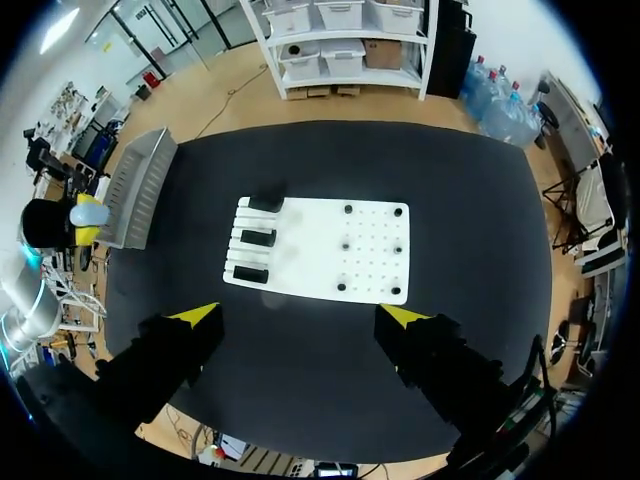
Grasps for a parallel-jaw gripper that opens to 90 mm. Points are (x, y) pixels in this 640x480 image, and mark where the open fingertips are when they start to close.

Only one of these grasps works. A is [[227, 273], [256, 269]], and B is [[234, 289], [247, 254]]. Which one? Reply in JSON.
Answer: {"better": "B", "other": "finger_hits_object"}

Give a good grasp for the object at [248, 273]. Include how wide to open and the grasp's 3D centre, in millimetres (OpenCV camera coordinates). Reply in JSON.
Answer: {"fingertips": [[255, 288], [259, 263]], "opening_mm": 42, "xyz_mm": [-79, 68, 325]}

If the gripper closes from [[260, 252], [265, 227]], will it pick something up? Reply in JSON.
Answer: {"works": true}

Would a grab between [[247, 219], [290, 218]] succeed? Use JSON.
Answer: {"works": false, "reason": "slips"}

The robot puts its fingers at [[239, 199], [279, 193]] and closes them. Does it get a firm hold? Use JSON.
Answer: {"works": false, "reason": "slips"}

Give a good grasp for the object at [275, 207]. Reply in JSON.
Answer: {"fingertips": [[265, 218], [272, 194]]}

